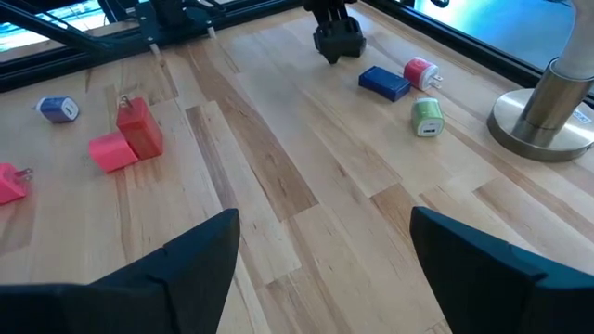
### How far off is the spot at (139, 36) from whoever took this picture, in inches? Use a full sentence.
The estimated depth of the spot at (139, 36) from the camera is 21.3 in.

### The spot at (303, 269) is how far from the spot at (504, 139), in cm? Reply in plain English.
Straight-line distance, the spot at (504, 139) to the spot at (303, 269): 25.7 cm.

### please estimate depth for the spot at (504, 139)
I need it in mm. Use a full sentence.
Measured from the camera, the spot at (504, 139) is 325 mm away.

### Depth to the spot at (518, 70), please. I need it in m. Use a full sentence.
From the viewpoint of this photo, the spot at (518, 70) is 0.395 m away.

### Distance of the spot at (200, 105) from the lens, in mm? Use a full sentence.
From the lens, the spot at (200, 105) is about 423 mm away.

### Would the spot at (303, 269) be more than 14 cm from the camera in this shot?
Yes

